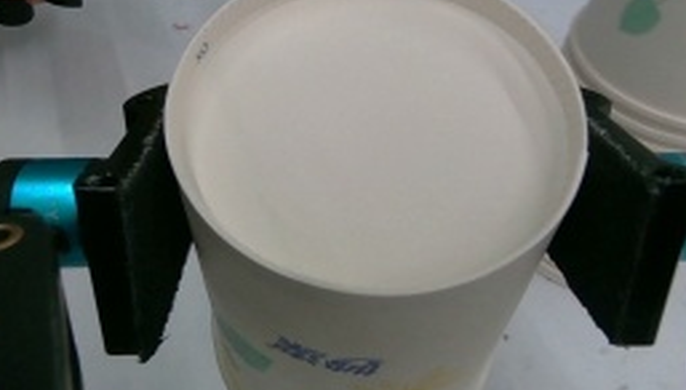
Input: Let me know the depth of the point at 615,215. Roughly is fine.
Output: 0.08m
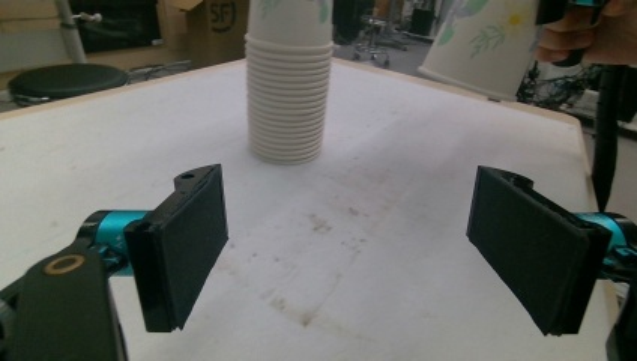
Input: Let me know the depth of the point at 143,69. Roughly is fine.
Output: 2.43m
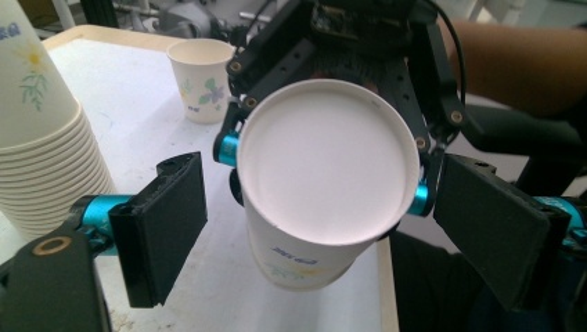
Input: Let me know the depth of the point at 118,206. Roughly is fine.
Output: 0.07m
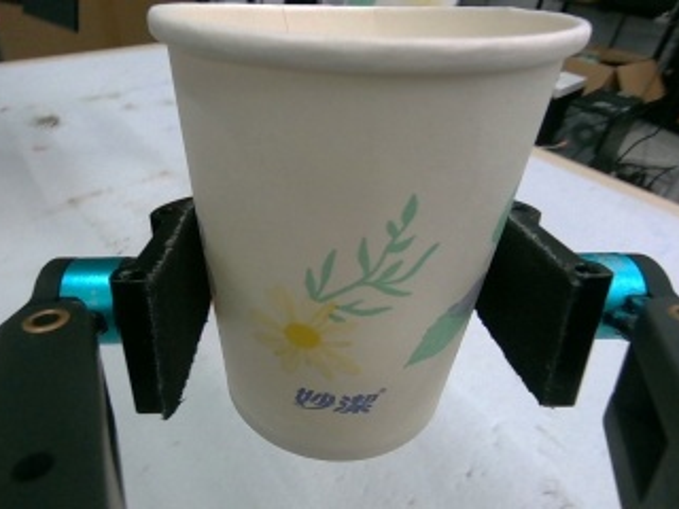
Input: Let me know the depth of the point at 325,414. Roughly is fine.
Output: 0.08m
